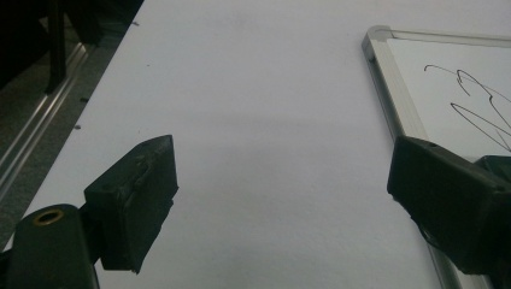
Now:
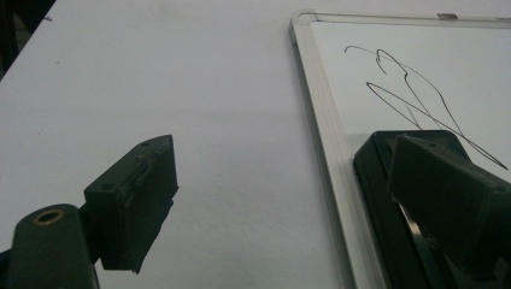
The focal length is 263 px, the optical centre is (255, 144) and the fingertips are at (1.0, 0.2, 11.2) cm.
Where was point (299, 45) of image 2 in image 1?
[378, 59]
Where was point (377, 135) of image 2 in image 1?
[488, 159]
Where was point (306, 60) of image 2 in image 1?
[387, 76]
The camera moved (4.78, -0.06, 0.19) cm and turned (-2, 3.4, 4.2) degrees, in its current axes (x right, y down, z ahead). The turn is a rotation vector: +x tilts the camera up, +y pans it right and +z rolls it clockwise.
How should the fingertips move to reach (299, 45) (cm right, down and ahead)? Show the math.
In image 1: (378, 59)
Lens distortion: small
Corrected for the turn = (378, 59) rotated by (2, -3.4, -4.2) degrees = (354, 43)
Shift in x = 354 - 299 = 55 px
Pixels from centre = 354 - 255 = 99 px
Depth = (focal length · move right - pixels from centre · move ahead) / shift = (263 · 4.78 - 99 · 0.19) / 55 = (1257.14 - 18.81) / 55 = 1238.33 / 55 = 22.5 cm
Right of the camera = (x - centre x) · depth / focal length = (299 - 255) · 22.5 / 263 = 3.8 cm
Down from the camera = (y - centre y) · depth / focal length = (45 - 144) · 22.5 / 263 = -8.5 cm
Offset = (right, down, depth) - fingertips = (3.8, -8.5, 22.5) - (1.0, 0.2, 11.2) = (2.8, -8.7, 11.3) cm
If I closed now, would that point be between the fingertips? no
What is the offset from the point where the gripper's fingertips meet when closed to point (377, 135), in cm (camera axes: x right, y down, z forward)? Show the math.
In image 1: (488, 159)
Lens distortion: small
Corrected for the turn = (488, 159) rotated by (2, -3.4, -4.2) degrees = (462, 134)
Shift in x = 462 - 377 = 85 px
Pixels from centre = 462 - 255 = 207 px
Depth = (focal length · move right - pixels from centre · move ahead) / shift = (263 · 4.78 - 207 · 0.19) / 85 = (1257.14 - 39.33) / 85 = 1217.81 / 85 = 14.3 cm
Right of the camera = (x - centre x) · depth / focal length = (377 - 255) · 14.3 / 263 = 6.6 cm
Down from the camera = (y - centre y) · depth / focal length = (135 - 144) · 14.3 / 263 = -0.5 cm
Offset = (right, down, depth) - fingertips = (6.6, -0.5, 14.3) - (1.0, 0.2, 11.2) = (5.6, -0.7, 3.1) cm
If I closed now, would that point be between the fingertips? no
